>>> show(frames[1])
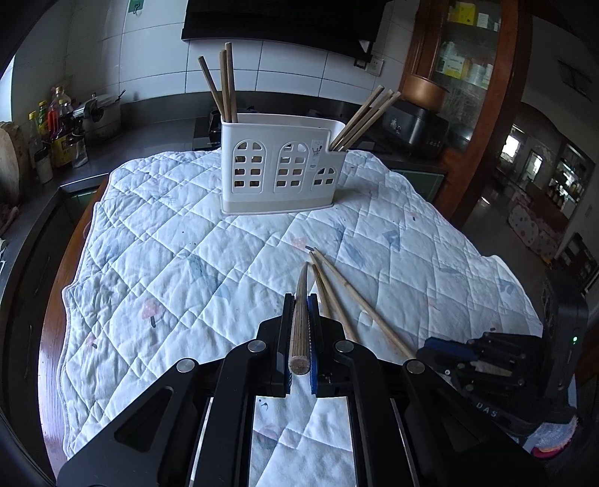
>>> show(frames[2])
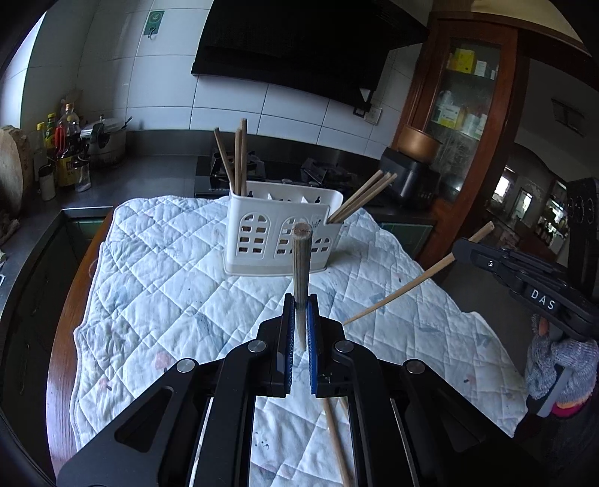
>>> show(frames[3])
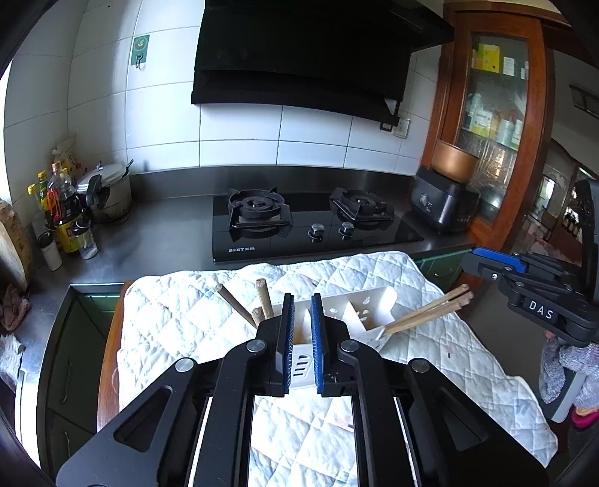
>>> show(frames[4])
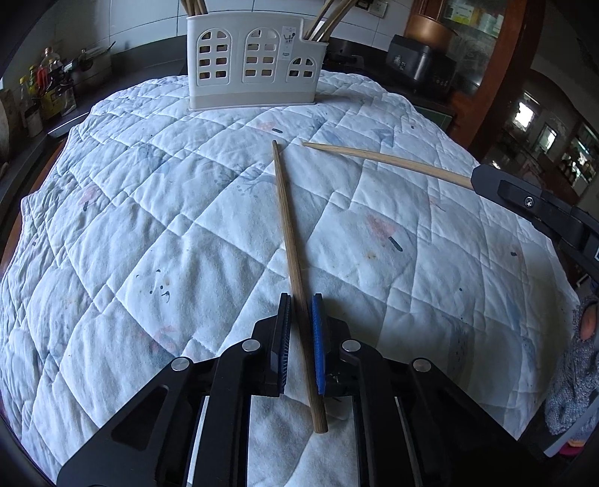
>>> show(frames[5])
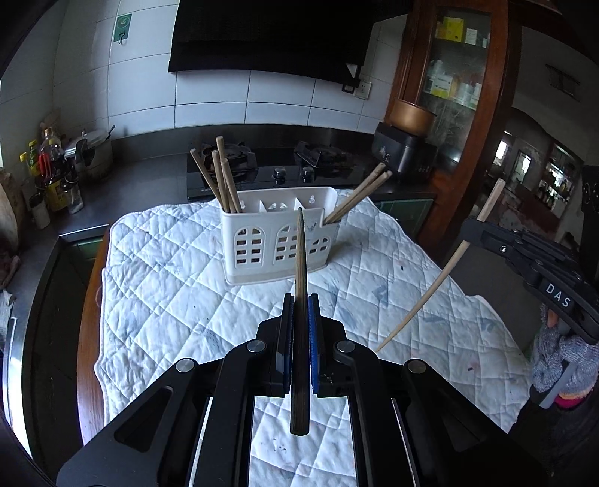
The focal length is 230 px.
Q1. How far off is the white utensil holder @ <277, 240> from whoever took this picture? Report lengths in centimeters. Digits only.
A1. 34.2

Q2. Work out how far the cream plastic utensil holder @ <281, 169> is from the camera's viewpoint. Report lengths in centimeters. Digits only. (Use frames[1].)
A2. 31.6

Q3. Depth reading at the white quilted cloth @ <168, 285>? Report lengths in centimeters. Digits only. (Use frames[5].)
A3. 34.5

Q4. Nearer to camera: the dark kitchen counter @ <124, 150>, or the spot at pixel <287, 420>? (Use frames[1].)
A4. spot at pixel <287, 420>

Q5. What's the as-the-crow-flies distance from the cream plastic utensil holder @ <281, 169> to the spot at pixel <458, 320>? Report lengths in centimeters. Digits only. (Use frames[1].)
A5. 33.4

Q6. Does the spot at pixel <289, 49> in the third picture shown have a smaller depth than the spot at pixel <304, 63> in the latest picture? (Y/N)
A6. Y.

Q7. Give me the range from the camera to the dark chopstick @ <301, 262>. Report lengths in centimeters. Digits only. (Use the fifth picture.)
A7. 16.1

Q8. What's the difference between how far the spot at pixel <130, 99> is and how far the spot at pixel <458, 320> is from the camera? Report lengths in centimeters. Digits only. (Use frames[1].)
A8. 39.9

